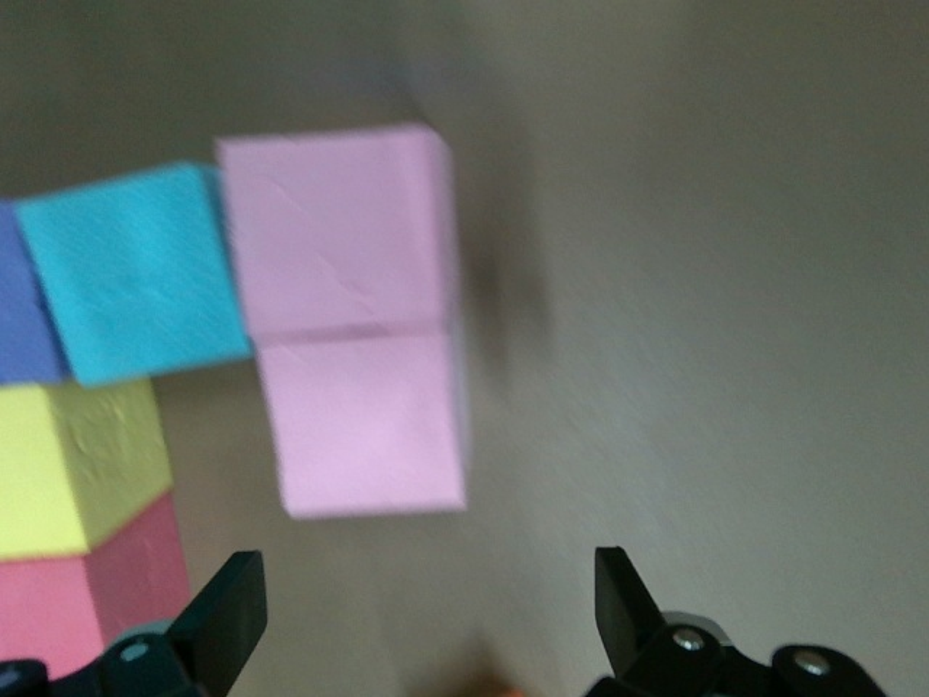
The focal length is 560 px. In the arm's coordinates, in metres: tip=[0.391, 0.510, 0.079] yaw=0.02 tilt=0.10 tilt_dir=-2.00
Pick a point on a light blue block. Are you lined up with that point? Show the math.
Light blue block: pixel (131, 257)
Going straight down, the gripper lands at: (437, 516)
Error right in the picture ~ -0.092 m
Error up in the picture ~ 0.086 m
Picture right, in the arm's axes = (cos(yaw), sin(yaw)) = (cos(0.02), sin(0.02)) = (1.000, 0.020)
Picture up, in the arm's axes = (-sin(yaw), cos(yaw)) = (-0.020, 1.000)
Move = error right * picture right + error up * picture up = -0.092 * (1.000, 0.020) + 0.086 * (-0.020, 1.000) = (-0.094, 0.084) m
Goal = tip + move = (0.391, 0.510) + (-0.094, 0.084) = (0.297, 0.594) m
Length of the move = sqrt((-0.094)**2 + 0.084**2) = 0.126 m
Lined up (within 0.02 m)? 0.126 >= 0.02, so no
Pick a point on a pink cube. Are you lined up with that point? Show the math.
Pink cube: pixel (366, 421)
Going straight down, the gripper lands at: (437, 516)
Error right in the picture ~ -0.022 m
Error up in the picture ~ 0.032 m
Picture right, in the arm's axes = (cos(yaw), sin(yaw)) = (cos(0.02), sin(0.02)) = (1.000, 0.020)
Picture up, in the arm's axes = (-sin(yaw), cos(yaw)) = (-0.020, 1.000)
Move = error right * picture right + error up * picture up = -0.022 * (1.000, 0.020) + 0.032 * (-0.020, 1.000) = (-0.023, 0.032) m
Goal = tip + move = (0.391, 0.510) + (-0.023, 0.032) = (0.368, 0.542) m
Length of the move = sqrt((-0.023)**2 + 0.032**2) = 0.039 m
Lined up (within 0.02 m)? 0.039 >= 0.02, so no
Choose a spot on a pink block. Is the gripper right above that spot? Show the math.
Pink block: pixel (343, 217)
Going straight down, the gripper lands at: (437, 516)
Error right in the picture ~ -0.026 m
Error up in the picture ~ 0.097 m
Picture right, in the arm's axes = (cos(yaw), sin(yaw)) = (cos(0.02), sin(0.02)) = (1.000, 0.020)
Picture up, in the arm's axes = (-sin(yaw), cos(yaw)) = (-0.020, 1.000)
Move = error right * picture right + error up * picture up = -0.026 * (1.000, 0.020) + 0.097 * (-0.020, 1.000) = (-0.028, 0.096) m
Goal = tip + move = (0.391, 0.510) + (-0.028, 0.096) = (0.363, 0.606) m
Length of the move = sqrt((-0.028)**2 + 0.096**2) = 0.100 m
Lined up (within 0.02 m)? 0.100 >= 0.02, so no
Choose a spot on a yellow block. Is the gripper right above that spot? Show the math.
Yellow block: pixel (82, 449)
Going straight down, the gripper lands at: (437, 516)
Error right in the picture ~ -0.128 m
Error up in the picture ~ 0.019 m
Picture right, in the arm's axes = (cos(yaw), sin(yaw)) = (cos(0.02), sin(0.02)) = (1.000, 0.020)
Picture up, in the arm's axes = (-sin(yaw), cos(yaw)) = (-0.020, 1.000)
Move = error right * picture right + error up * picture up = -0.128 * (1.000, 0.020) + 0.019 * (-0.020, 1.000) = (-0.128, 0.016) m
Goal = tip + move = (0.391, 0.510) + (-0.128, 0.016) = (0.263, 0.526) m
Length of the move = sqrt((-0.128)**2 + 0.016**2) = 0.129 m
Lined up (within 0.02 m)? 0.129 >= 0.02, so no
